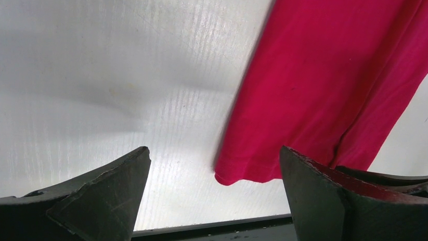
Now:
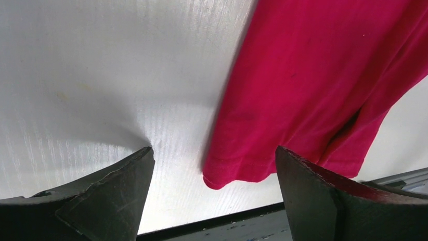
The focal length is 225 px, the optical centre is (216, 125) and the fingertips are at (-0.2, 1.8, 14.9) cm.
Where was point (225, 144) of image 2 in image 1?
[236, 144]
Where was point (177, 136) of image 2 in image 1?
[194, 134]
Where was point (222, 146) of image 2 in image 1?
[233, 145]
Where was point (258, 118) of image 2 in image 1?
[263, 123]
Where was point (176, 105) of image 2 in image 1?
[195, 107]
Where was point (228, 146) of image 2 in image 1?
[238, 145]
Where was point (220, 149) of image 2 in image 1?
[231, 147]
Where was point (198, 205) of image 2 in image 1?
[207, 205]
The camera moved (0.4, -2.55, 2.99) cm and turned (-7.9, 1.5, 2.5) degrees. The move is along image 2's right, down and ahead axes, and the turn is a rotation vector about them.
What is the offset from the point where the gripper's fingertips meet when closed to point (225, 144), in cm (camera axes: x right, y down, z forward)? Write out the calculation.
In image 1: (236, 144)
Lens distortion: small
Corrected for the turn = (236, 144) rotated by (7.9, -1.5, -2.5) degrees = (230, 112)
Shift in y = 112 - 144 = -32 px
Pixels from centre = 112 - 125 = -13 px
Depth = (focal length × move down - pixels from centre × move ahead) / shift = (225 × (-2.55) - (-13) × 2.99) / (-32) = (-573.75 - (-38.87)) / (-32) = -534.88 / (-32) = 16.7 cm
Right of the camera = (x - centre x) × depth / focal length = (225 - 216) × 16.7 / 225 = 0.7 cm
Down from the camera = (y - centre y) × depth / focal length = (144 - 125) × 16.7 / 225 = 1.4 cm
Offset = (right, down, depth) - fingertips = (0.7, 1.4, 16.7) - (-0.2, 1.8, 14.9) = (0.9, -0.4, 1.8) cm
Between the fingers? maybe
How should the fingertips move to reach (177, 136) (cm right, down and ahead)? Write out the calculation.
In image 1: (194, 134)
Lens distortion: small
Corrected for the turn = (194, 134) rotated by (7.9, -1.5, -2.5) degrees = (188, 104)
Shift in y = 104 - 136 = -32 px
Pixels from centre = 104 - 125 = -21 px
Depth = (focal length × move down - pixels from centre × move ahead) / shift = (225 × (-2.55) - (-21) × 2.99) / (-32) = (-573.75 - (-62.79)) / (-32) = -510.96 / (-32) = 16.0 cm
Right of the camera = (x - centre x) × depth / focal length = (177 - 216) × 16.0 / 225 = -2.8 cm
Down from the camera = (y - centre y) × depth / focal length = (136 - 125) × 16.0 / 225 = 0.8 cm
Offset = (right, down, depth) - fingertips = (-2.8, 0.8, 16.0) - (-0.2, 1.8, 14.9) = (-2.6, -1.0, 1.1) cm
Between the fingers? maybe
